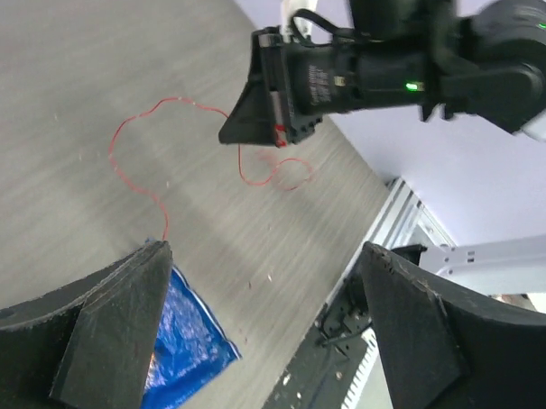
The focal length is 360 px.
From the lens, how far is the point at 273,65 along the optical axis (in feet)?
0.983

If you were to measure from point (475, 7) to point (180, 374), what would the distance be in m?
0.650

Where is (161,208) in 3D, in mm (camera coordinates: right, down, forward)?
(-144, 5, 457)

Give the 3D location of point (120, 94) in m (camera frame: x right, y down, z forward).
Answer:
(-0.207, -0.150, 0.479)

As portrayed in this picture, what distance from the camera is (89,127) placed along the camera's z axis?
0.442m

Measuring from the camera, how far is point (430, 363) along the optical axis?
0.086 metres

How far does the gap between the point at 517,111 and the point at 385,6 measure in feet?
0.372

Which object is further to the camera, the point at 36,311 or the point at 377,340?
the point at 377,340

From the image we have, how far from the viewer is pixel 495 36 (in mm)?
222

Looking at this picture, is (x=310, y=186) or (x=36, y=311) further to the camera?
(x=310, y=186)

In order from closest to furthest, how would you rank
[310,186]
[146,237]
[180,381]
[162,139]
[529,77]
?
1. [529,77]
2. [180,381]
3. [146,237]
4. [162,139]
5. [310,186]

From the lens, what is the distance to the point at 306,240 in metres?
0.573

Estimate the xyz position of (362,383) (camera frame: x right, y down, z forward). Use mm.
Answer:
(137, 274, 536)

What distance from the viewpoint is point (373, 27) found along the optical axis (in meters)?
0.244

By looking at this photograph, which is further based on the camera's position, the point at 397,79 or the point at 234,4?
the point at 234,4

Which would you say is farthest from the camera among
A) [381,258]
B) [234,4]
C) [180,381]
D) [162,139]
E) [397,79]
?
[234,4]

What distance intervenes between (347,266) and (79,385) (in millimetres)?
555

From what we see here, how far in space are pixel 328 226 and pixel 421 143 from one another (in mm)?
275

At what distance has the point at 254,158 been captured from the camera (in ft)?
1.876

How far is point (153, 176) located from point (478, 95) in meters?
0.376

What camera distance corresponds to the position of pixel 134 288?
0.357 ft

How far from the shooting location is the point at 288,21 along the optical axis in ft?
0.969

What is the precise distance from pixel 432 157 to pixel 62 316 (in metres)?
0.745
